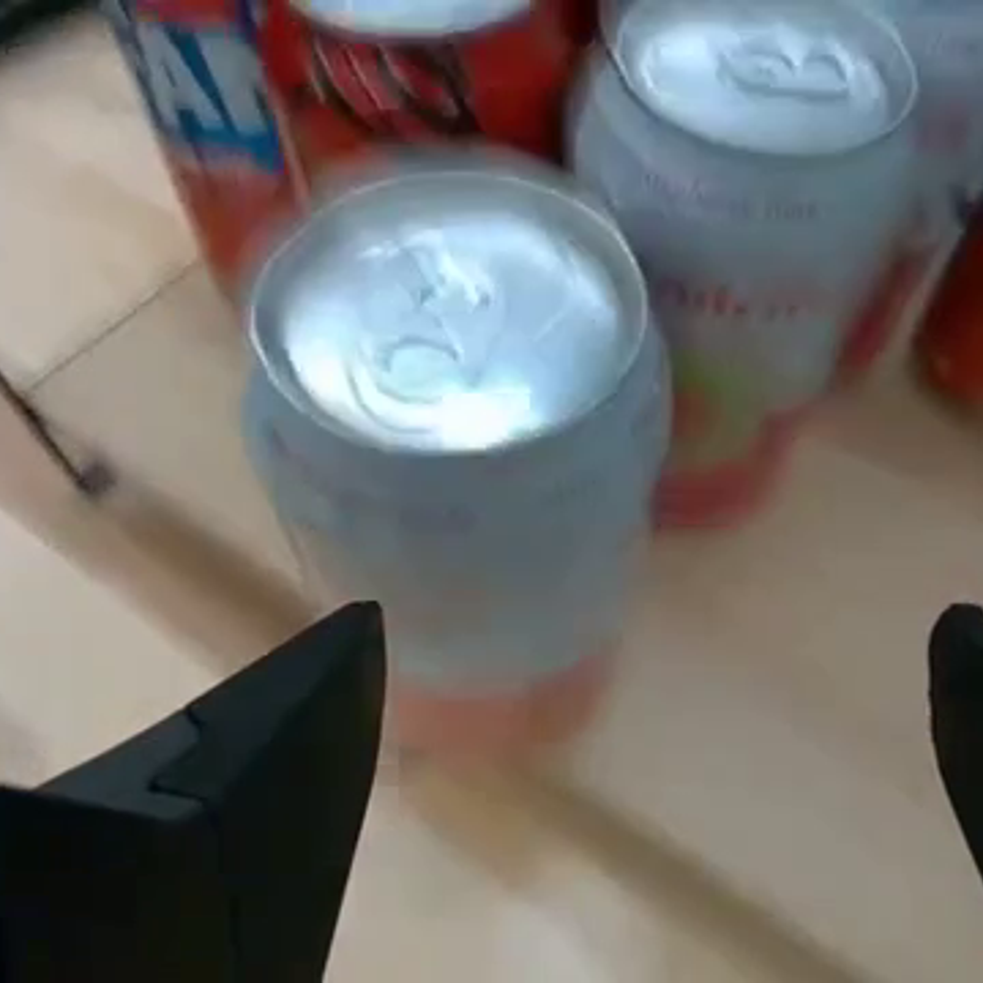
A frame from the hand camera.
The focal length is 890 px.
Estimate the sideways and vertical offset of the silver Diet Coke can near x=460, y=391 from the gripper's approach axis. Left by 26 millimetres, up by 28 millimetres.
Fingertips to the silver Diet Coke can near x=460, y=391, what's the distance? Approximately 42 millimetres.
